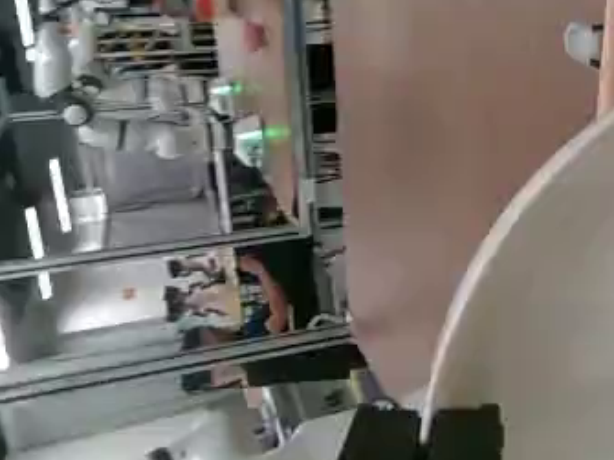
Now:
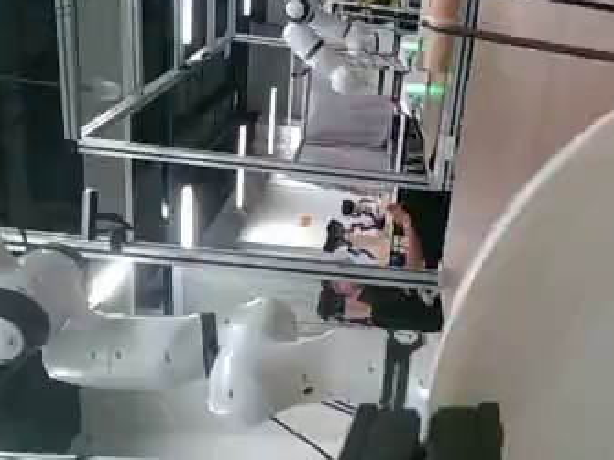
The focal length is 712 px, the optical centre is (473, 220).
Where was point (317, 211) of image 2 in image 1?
[140, 279]
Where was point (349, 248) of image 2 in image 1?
[193, 311]
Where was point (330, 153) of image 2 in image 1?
[144, 217]
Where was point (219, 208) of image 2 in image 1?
[22, 303]
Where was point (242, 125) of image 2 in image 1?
[28, 208]
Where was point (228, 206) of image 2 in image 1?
[32, 299]
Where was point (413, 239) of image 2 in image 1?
[272, 286]
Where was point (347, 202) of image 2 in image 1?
[173, 262]
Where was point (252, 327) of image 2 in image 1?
[214, 453]
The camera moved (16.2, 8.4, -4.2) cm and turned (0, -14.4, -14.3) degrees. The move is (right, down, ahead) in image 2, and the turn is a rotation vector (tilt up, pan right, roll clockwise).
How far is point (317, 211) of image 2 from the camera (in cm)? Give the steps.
In image 1: (140, 279)
Lens distortion: small
Corrected for the turn = (140, 279) rotated by (0, 14.4, 14.3) degrees = (334, 218)
Disparity in x = 334 - 317 = 17 px
Pixels from centre = 334 - 473 = -139 px
Depth = (focal length * move right - pixels from centre * move ahead) / disparity = (712 * 16.2 - (-139) * (-4.2)) / 17 = (11534.4 - 583.8) / 17 = 10950.6 / 17 = 644.2 cm
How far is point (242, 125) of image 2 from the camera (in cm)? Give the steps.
In image 1: (28, 208)
Lens distortion: small
Corrected for the turn = (28, 208) rotated by (0, 14.4, 14.3) degrees = (260, 132)
Disparity in x = 260 - 242 = 18 px
Pixels from centre = 260 - 473 = -213 px
Depth = (focal length * move right - pixels from centre * move ahead) / disparity = (712 * 16.2 - (-213) * (-4.2)) / 18 = (11534.4 - 894.6) / 18 = 10639.8 / 18 = 591.1 cm
